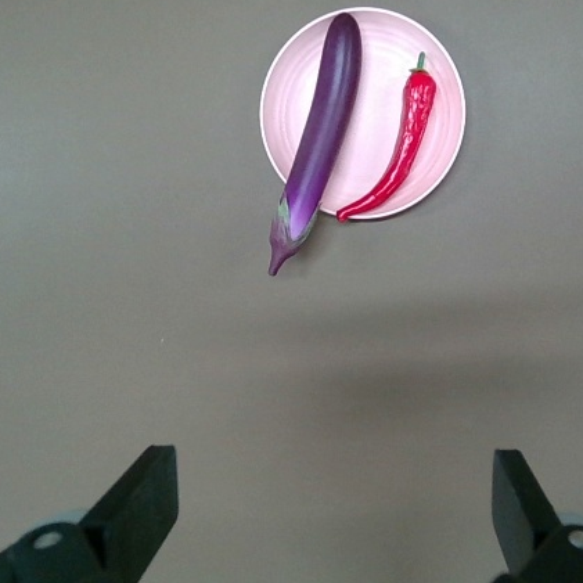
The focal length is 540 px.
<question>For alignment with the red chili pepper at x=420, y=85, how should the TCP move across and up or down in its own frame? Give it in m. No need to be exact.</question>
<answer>right: 0.06 m; up: 0.19 m</answer>
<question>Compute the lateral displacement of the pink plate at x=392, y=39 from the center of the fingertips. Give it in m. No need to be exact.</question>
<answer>right: 0.03 m</answer>
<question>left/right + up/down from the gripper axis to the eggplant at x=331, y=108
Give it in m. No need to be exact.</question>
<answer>left: 0.03 m; up: 0.17 m</answer>
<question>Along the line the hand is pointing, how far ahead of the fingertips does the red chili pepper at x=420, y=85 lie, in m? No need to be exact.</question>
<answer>0.35 m</answer>
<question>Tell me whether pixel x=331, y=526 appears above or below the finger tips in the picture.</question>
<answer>below</answer>
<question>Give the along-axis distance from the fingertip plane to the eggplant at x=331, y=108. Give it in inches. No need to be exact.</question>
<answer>14 in</answer>
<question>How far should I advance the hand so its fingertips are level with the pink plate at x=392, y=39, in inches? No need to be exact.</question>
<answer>15 in</answer>
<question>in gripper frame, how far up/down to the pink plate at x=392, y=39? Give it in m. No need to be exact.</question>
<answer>up: 0.24 m</answer>
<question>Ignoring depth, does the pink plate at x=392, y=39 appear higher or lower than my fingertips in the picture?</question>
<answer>higher</answer>
